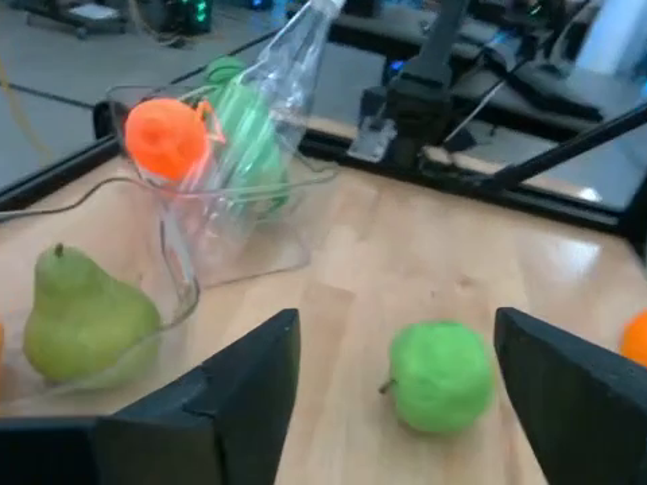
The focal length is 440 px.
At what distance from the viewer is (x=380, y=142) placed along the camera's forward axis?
695 millimetres

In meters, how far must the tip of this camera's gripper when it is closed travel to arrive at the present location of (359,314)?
0.305

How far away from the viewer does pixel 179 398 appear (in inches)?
2.56

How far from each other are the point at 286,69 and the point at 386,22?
2.185ft

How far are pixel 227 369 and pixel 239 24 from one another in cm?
541.8

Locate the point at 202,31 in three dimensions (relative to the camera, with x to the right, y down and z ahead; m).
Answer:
(-1.185, -2.089, 4.428)

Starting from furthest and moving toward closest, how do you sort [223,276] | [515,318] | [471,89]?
[471,89] → [223,276] → [515,318]

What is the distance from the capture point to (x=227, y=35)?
14.666ft

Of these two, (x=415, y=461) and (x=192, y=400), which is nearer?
(x=192, y=400)

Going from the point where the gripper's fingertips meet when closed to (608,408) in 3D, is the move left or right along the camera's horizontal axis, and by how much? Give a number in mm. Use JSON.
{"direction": "right", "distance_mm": 25}

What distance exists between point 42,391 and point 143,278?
0.418 feet

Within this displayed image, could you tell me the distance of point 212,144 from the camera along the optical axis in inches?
16.38

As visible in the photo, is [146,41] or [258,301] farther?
[146,41]

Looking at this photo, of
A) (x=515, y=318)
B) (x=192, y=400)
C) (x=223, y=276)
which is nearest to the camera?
(x=192, y=400)

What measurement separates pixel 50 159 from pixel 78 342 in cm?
220.5

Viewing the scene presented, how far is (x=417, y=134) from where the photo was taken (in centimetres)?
64.2

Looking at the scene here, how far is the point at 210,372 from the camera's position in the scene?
0.073m

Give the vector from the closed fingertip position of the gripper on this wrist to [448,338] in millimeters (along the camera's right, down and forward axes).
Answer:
(67, 46, 187)

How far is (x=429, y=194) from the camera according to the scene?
637mm

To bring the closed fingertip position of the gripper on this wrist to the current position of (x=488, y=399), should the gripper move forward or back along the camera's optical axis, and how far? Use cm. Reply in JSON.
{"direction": "forward", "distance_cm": 17.9}

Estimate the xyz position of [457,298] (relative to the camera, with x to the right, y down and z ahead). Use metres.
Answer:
(0.141, 0.059, 0.449)

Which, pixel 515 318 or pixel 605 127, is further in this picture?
pixel 605 127

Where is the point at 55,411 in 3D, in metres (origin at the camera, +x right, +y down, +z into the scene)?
(-0.170, 0.108, 0.290)

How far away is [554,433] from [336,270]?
382 mm

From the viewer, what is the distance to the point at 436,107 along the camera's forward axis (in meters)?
0.599

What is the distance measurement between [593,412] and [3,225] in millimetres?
508

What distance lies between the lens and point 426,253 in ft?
1.666
